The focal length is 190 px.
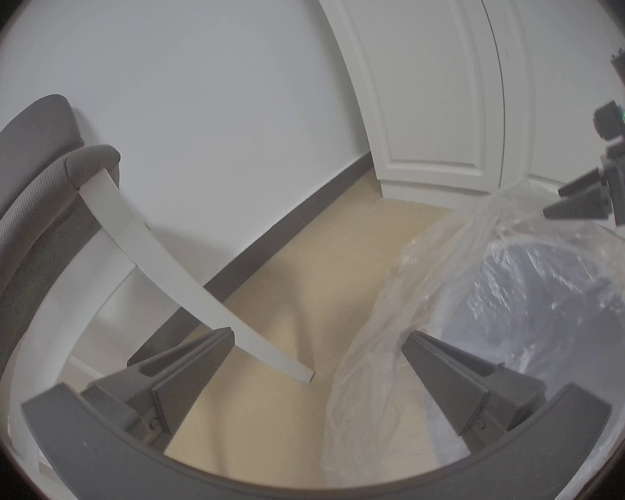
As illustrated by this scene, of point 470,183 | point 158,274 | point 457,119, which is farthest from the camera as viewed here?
point 470,183

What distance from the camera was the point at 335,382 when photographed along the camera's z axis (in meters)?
0.300

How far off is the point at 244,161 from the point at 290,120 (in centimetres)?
22.9

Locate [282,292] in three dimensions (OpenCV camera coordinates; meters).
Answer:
(-0.086, 0.124, 0.525)

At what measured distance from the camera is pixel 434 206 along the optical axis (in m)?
0.545

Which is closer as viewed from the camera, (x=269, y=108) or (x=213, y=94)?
(x=213, y=94)

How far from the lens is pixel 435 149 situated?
0.408 meters

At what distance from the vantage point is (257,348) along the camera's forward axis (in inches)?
8.38

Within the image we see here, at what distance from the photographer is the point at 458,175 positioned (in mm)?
407

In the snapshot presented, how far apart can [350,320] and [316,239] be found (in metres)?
0.332

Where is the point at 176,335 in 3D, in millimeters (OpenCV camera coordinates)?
(-437, 278, 484)

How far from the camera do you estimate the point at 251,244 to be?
1.989 ft

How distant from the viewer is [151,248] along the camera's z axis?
0.379ft

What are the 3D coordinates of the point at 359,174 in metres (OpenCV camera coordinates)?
(0.243, -0.385, 0.885)

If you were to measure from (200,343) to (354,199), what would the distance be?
0.769 m

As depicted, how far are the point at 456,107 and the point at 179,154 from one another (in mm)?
705

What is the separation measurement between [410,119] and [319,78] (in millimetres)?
441

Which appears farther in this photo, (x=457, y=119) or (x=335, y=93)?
(x=335, y=93)

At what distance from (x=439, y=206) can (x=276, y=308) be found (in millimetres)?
607

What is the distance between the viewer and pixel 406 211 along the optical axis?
0.580 m

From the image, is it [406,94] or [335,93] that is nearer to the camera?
[406,94]

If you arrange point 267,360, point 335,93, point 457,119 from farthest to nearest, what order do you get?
point 335,93 > point 457,119 > point 267,360

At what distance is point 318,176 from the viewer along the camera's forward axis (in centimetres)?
71.8
